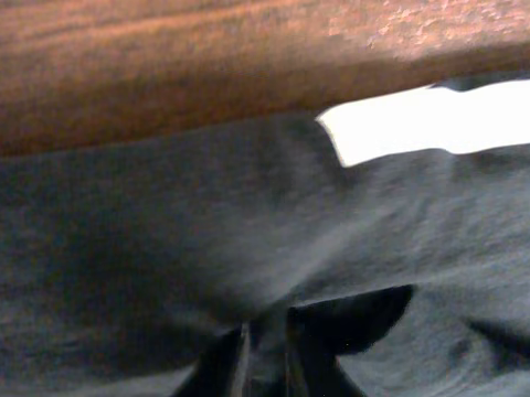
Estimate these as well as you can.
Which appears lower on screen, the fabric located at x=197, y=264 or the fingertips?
The fingertips
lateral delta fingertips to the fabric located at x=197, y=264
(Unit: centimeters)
Left by 1.7 centimeters
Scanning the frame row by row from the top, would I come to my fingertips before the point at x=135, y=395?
Yes
